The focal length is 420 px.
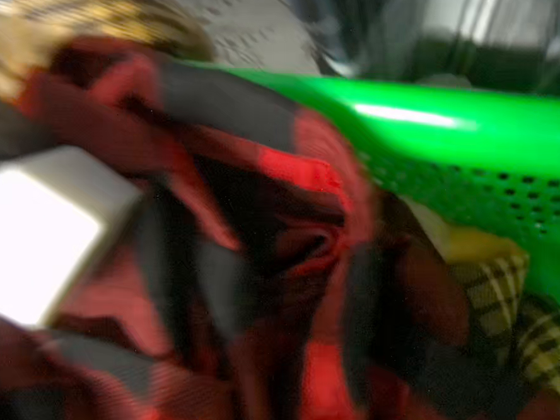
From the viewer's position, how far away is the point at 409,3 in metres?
0.13

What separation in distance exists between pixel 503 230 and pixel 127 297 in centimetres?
12.7

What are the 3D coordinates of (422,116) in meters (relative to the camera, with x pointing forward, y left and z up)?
(0.111, -0.039, 0.024)

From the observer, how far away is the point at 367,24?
121 millimetres

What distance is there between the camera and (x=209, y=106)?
0.12m

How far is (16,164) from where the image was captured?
9.2cm

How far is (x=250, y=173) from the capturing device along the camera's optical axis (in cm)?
13.2

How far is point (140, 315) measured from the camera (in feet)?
0.38

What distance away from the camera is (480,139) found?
0.11 metres

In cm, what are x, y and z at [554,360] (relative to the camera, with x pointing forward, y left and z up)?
(14.3, -10.3, -5.3)

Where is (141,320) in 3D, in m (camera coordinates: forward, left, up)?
(0.116, 0.034, -0.026)

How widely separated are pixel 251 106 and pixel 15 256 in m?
0.06

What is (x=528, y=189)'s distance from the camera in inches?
4.63

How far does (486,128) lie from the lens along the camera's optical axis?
0.343 feet
